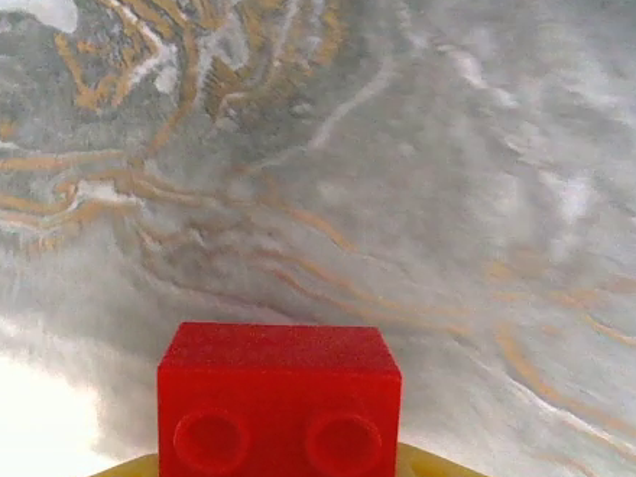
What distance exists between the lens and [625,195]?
0.363ft

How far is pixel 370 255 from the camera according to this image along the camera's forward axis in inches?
4.12

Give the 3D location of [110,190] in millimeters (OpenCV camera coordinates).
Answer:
(-36, -8, 95)

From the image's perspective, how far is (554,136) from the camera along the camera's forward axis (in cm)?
10.6

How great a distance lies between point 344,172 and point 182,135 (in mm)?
29

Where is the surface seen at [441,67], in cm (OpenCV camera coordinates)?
(2.1, -2.9, 10.0)

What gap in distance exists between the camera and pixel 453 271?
108 mm

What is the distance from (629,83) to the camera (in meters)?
0.107

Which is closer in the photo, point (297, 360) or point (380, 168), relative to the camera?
point (297, 360)

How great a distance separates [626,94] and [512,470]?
0.076 meters

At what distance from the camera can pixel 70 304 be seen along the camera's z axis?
0.097 metres

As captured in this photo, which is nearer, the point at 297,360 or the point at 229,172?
the point at 297,360

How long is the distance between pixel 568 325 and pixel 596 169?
0.099 ft

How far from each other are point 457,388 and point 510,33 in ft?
0.215

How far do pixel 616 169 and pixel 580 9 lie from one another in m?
0.029

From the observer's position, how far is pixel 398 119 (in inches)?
3.97

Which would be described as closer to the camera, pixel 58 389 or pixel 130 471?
pixel 130 471

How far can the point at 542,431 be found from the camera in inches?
4.64

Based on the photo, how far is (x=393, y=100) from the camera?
0.100 metres

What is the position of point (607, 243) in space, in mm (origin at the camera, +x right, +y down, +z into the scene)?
(55, 1, 112)

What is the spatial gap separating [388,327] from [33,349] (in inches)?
2.58
